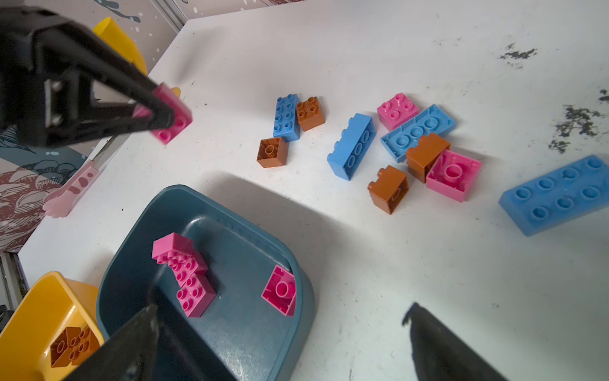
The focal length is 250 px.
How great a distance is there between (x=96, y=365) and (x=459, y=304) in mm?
234

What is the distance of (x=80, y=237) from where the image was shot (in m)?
0.459

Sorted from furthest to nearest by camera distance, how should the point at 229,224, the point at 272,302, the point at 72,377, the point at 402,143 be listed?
the point at 229,224, the point at 402,143, the point at 272,302, the point at 72,377

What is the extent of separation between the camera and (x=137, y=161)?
490 mm

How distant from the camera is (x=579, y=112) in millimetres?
237

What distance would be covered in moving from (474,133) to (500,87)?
0.056 meters

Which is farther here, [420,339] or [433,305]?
[433,305]

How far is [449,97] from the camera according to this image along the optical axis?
288mm

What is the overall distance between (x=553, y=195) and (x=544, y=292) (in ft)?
0.216

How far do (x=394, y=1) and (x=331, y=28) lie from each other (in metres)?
0.099

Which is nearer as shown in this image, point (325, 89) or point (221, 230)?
point (221, 230)

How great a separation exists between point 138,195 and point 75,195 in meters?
0.205

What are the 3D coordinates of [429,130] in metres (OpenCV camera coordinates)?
(0.127, -0.059, 0.270)

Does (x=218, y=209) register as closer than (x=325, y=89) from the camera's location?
Yes

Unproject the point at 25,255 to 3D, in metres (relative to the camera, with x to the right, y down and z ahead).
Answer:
(-0.614, 0.134, 0.517)

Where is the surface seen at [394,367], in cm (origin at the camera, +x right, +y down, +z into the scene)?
(6.9, 12.9, 21.5)

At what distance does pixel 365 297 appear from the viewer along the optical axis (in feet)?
0.795

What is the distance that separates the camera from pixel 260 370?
0.248 meters

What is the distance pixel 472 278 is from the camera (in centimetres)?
21.9

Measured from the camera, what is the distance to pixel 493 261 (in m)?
0.219

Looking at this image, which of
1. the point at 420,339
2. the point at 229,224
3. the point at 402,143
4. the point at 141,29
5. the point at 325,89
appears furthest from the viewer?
the point at 141,29

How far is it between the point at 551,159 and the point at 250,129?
341mm

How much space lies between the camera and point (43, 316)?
1.171ft
